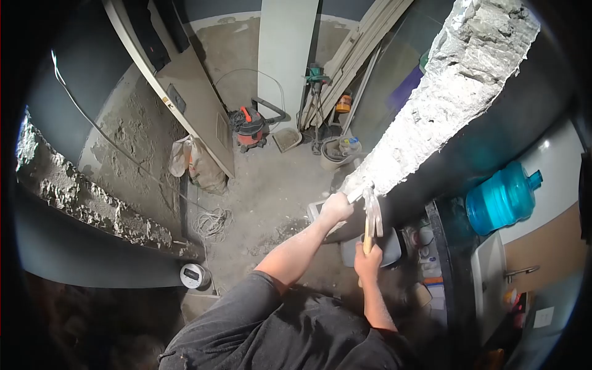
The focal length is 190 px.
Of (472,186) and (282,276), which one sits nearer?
(282,276)

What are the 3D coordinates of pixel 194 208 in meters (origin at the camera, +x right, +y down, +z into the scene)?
(-1.004, 0.108, 1.492)

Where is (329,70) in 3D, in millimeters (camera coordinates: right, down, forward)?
(230, -1196, 1501)

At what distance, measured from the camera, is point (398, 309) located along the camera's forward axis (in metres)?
1.269

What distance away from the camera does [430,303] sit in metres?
1.145

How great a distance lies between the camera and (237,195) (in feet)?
5.203

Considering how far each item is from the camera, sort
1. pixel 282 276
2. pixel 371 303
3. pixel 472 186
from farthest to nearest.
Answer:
pixel 472 186
pixel 371 303
pixel 282 276

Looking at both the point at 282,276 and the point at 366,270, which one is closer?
the point at 282,276

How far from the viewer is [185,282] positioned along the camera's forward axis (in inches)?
41.44

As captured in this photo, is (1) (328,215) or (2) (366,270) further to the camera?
(1) (328,215)

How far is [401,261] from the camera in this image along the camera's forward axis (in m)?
1.514

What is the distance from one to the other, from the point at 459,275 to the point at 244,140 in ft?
6.290

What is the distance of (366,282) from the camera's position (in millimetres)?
431

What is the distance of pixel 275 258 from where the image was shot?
1.247 ft

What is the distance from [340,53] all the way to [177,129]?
1634 mm

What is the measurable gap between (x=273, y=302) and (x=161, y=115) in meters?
1.502

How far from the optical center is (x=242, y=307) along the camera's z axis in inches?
9.63

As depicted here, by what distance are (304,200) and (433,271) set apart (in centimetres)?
133.1

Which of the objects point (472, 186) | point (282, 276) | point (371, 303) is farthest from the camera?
point (472, 186)

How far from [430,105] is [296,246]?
416mm

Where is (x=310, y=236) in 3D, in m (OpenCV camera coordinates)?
(0.012, 0.096, 0.448)

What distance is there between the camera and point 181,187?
144.1 centimetres

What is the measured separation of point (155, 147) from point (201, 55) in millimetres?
871
